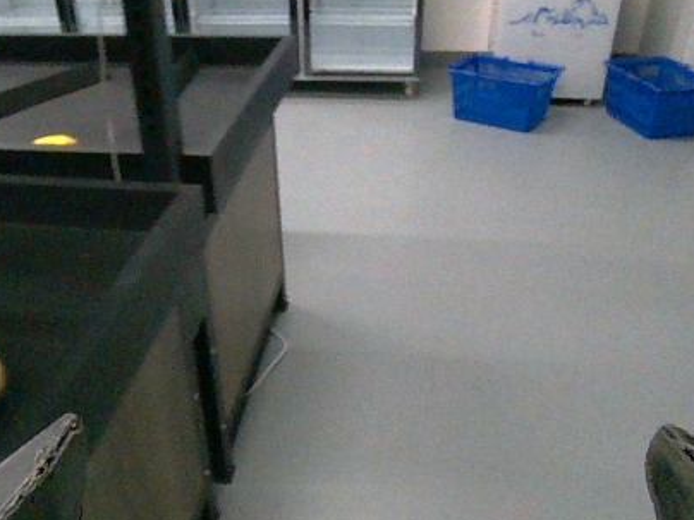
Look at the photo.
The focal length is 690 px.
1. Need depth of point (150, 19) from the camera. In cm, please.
About 90.9 centimeters.
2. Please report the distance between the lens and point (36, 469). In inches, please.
About 3.2 inches.
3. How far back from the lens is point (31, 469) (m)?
About 0.081 meters.
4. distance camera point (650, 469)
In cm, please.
About 10.3 centimeters.
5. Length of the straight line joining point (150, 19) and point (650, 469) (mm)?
About 932 millimeters.
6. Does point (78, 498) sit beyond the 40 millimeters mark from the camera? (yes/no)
Yes.
